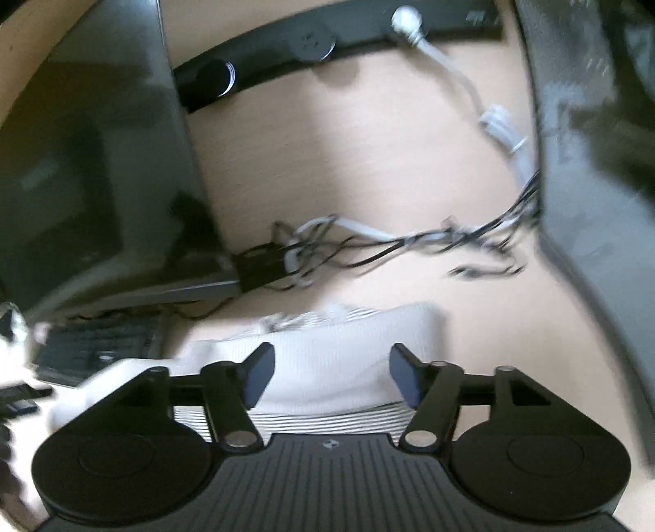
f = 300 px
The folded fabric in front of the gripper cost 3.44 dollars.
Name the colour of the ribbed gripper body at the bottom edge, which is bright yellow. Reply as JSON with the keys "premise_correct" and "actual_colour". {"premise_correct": false, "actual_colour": "black"}
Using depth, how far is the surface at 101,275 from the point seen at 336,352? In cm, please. 30.7 cm.
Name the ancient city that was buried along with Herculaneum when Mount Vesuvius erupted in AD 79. Pompeii
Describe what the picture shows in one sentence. A black two-fingered gripper is held over a pale wooden surface with a folded white and striped cloth, tangled cables, a black power strip and dark screens around it.
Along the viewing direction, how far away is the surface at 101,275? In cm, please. 31.4 cm.
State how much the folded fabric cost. The folded fabric cost 3.44 dollars.
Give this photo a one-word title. Workspace
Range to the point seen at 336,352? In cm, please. 30.7 cm.
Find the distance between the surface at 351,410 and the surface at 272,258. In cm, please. 27.9 cm.
